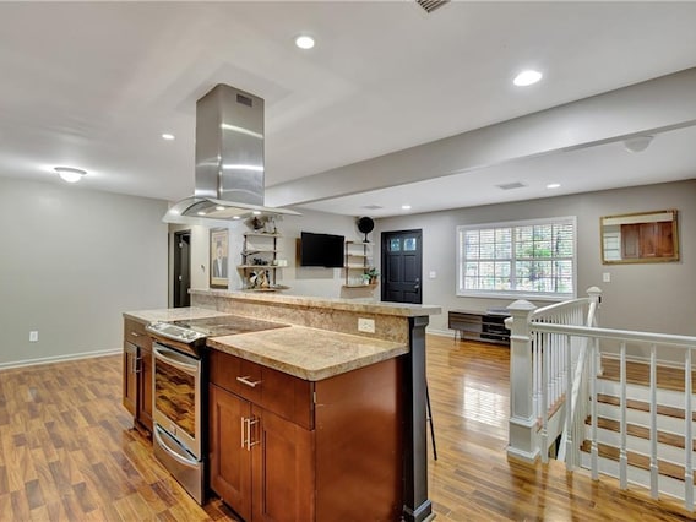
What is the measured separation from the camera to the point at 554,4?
5.47 ft

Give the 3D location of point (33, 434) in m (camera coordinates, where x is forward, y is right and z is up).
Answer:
(2.77, -2.47, -1.36)

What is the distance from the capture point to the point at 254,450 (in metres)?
1.73

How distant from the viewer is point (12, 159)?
3.79 metres

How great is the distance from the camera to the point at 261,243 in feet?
20.8

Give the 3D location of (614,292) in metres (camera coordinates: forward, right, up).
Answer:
(5.37, 3.78, -0.44)

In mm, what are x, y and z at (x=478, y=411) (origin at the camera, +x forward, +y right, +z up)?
(3389, 1182, -1368)

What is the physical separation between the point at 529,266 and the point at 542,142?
4011 mm

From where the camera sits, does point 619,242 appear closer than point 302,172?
No

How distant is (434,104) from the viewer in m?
2.64

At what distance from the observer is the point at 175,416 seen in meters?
2.24

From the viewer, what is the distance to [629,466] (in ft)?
10.2

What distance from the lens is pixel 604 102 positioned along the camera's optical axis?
249 centimetres

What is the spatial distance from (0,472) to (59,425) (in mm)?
706

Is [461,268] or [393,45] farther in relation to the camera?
[461,268]

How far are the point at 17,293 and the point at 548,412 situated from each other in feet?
20.2

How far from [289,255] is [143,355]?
424cm

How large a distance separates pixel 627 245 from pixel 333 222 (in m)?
4.87

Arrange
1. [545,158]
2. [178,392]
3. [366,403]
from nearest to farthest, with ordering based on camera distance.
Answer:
1. [366,403]
2. [178,392]
3. [545,158]

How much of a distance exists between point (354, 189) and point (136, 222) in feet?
12.2

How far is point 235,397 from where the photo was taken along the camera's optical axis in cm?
185

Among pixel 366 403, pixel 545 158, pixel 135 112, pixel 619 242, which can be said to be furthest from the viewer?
pixel 619 242
